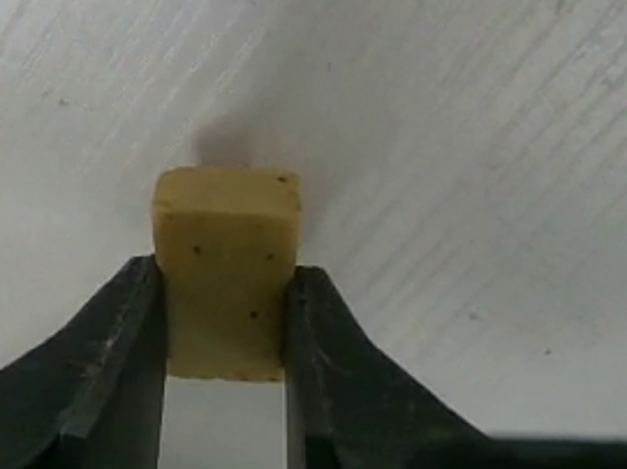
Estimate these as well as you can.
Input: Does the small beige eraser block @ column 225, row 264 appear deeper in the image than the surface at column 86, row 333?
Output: Yes
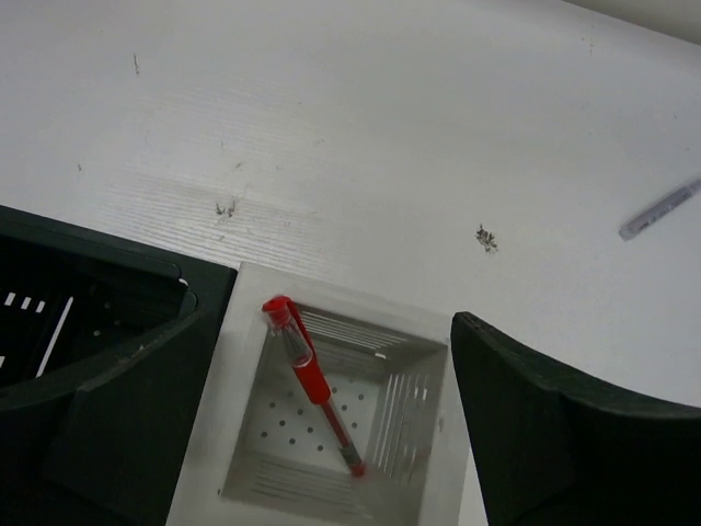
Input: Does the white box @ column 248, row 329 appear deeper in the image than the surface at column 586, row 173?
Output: No
